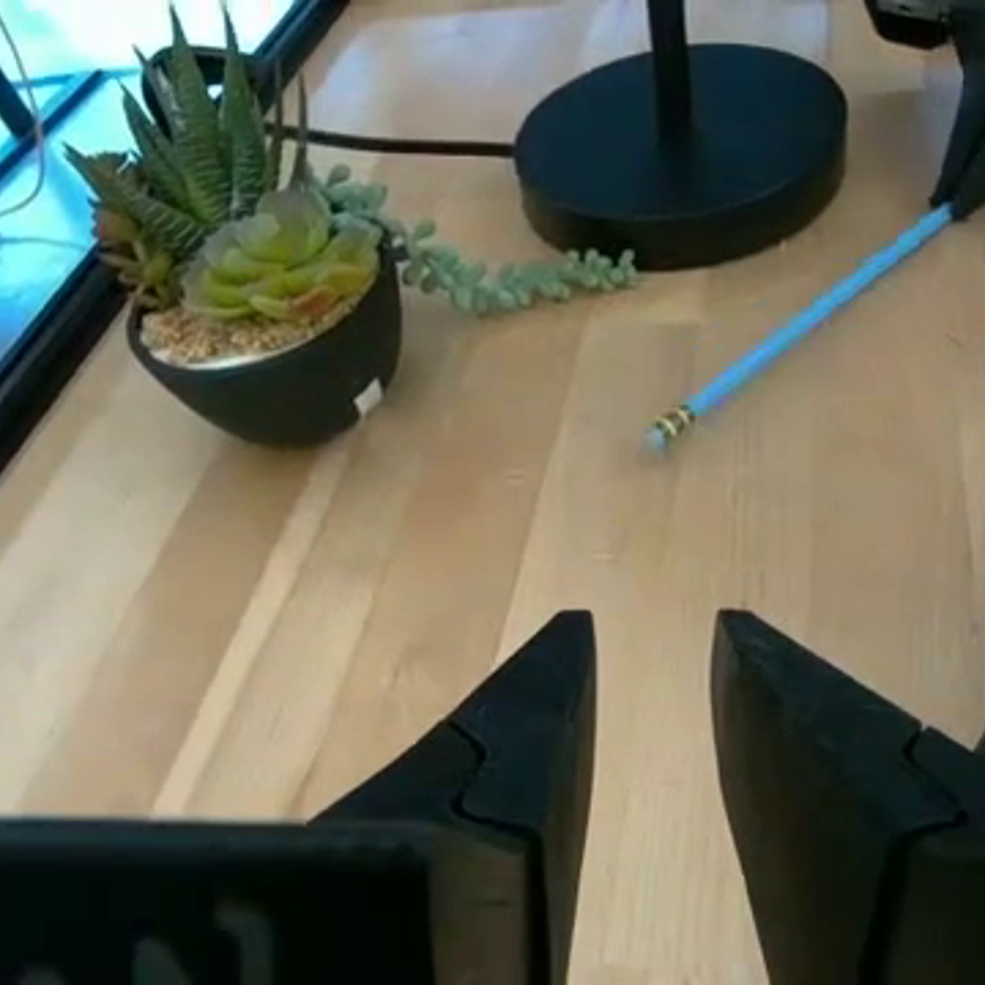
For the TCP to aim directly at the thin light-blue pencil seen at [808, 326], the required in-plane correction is 0.087 meters right and 0.001 meters up.
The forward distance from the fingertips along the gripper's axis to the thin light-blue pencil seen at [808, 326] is 0.252 meters.
